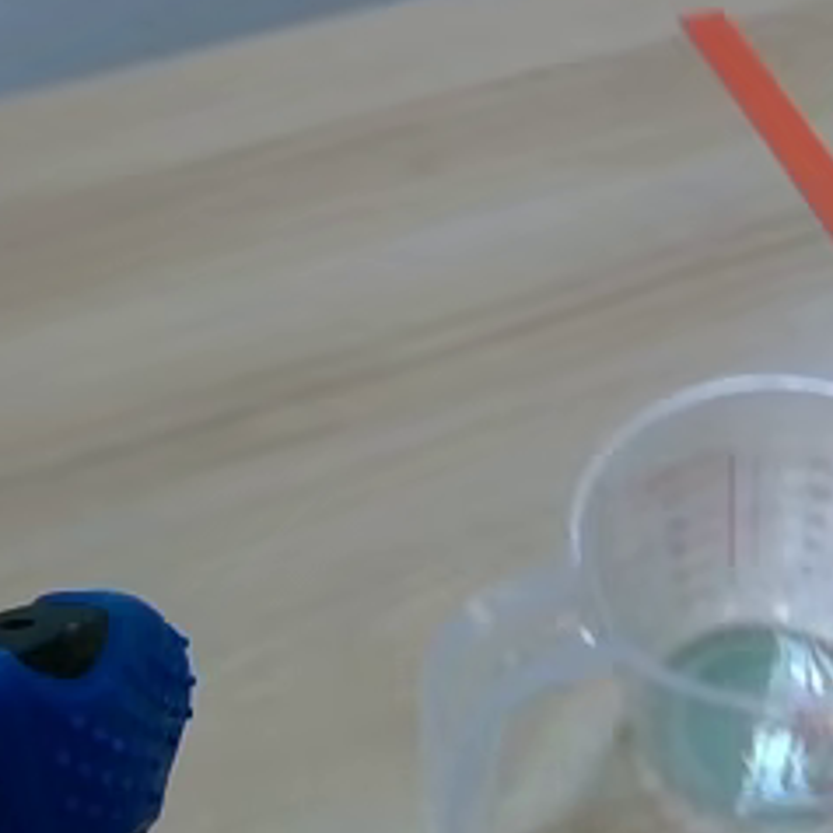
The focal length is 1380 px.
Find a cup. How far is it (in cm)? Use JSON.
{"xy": [771, 565], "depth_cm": 38.5}
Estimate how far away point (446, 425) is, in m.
0.451
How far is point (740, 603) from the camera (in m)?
0.397
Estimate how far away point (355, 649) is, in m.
0.400
